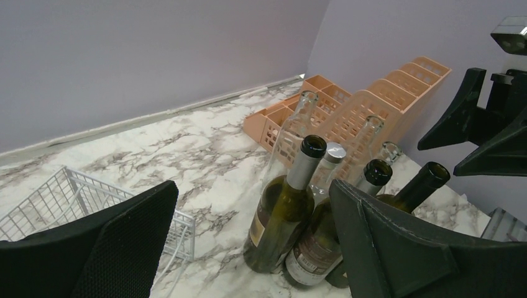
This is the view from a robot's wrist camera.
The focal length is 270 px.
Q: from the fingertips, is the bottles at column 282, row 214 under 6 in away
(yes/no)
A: No.
